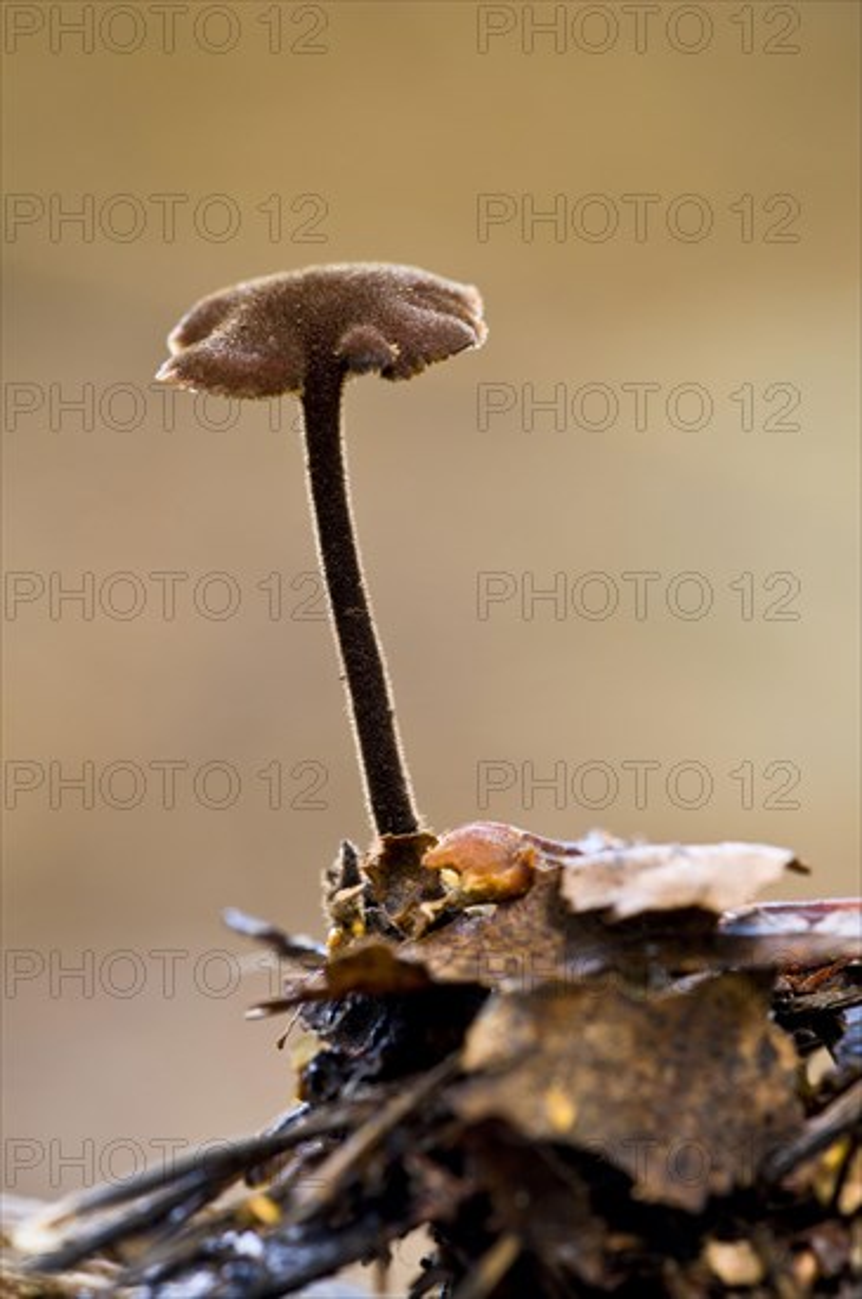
approx. length of the mushroom at x=317, y=367:
3.9 centimeters
the mushroom at x=317, y=367 width, estimated:
2.2 centimeters
